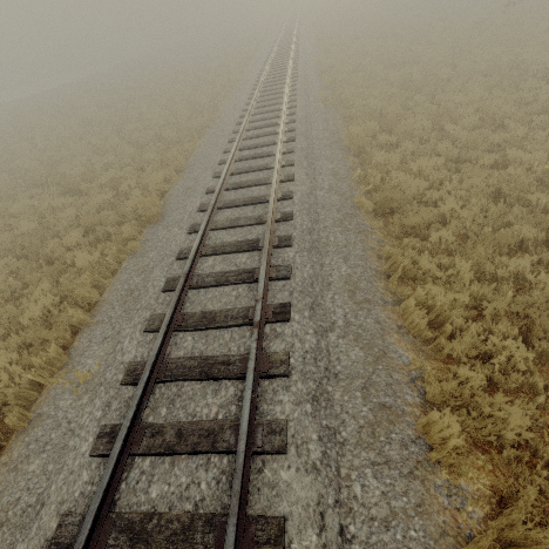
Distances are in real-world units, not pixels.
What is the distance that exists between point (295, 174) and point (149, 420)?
7763mm

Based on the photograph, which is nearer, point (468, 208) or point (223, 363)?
point (223, 363)

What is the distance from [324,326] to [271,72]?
22.8 m

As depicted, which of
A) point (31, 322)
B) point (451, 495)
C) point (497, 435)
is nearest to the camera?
point (451, 495)

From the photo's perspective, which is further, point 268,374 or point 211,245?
point 211,245

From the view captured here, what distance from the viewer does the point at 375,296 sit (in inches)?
251

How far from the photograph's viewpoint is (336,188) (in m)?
9.80

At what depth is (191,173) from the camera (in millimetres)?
12636

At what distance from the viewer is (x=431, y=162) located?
10.1m

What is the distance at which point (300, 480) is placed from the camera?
394cm

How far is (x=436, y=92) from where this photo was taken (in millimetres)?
15178

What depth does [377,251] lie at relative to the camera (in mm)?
7571

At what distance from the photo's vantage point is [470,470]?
429 centimetres

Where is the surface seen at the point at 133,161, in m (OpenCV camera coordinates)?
(-5.85, -4.63, 15.31)

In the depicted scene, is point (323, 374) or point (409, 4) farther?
point (409, 4)

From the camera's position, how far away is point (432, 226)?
8285mm

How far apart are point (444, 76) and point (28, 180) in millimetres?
18067

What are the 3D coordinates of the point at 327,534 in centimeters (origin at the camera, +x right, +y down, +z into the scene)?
(51, 252, 357)

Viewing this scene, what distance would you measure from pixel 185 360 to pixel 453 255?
5539 millimetres

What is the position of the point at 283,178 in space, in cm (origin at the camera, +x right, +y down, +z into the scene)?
(21, -257, 1030)

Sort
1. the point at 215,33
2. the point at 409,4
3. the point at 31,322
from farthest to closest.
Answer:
the point at 215,33
the point at 409,4
the point at 31,322

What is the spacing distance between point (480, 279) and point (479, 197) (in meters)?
2.39

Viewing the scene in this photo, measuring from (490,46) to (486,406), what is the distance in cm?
2167
